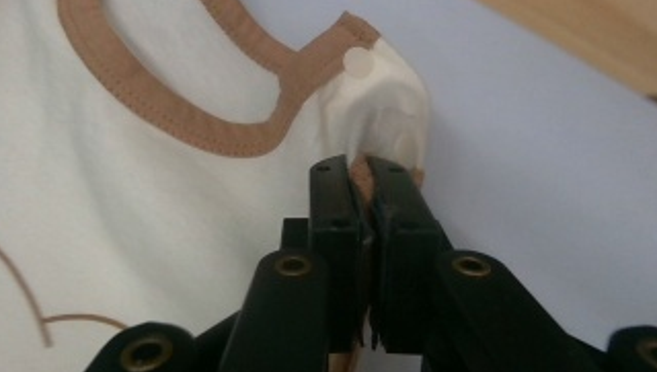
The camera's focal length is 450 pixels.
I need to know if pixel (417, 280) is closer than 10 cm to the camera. yes
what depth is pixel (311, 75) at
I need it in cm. 12.4
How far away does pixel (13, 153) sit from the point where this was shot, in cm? 13.3
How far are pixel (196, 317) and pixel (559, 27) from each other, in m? 0.195
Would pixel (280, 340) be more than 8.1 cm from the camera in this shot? no
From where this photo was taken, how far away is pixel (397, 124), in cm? 10.8
